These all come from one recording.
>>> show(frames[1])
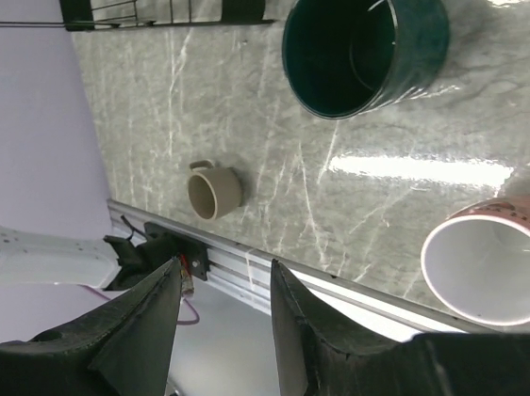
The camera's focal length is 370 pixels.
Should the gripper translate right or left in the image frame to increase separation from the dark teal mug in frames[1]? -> left
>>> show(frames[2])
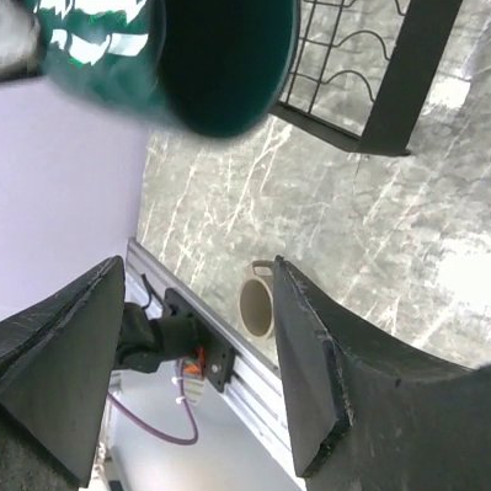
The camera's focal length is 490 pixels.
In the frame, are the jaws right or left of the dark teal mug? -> right
